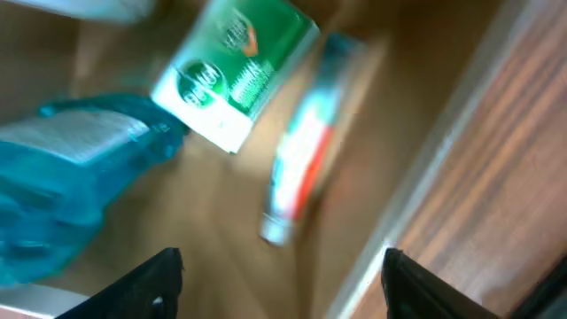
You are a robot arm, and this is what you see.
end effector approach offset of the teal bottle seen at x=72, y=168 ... 0.014m
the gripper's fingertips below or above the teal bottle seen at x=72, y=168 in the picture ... below
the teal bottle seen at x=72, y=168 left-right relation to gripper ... left
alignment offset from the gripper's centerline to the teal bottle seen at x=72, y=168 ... left: 0.070m / up: 0.027m
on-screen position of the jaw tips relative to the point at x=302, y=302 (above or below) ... above
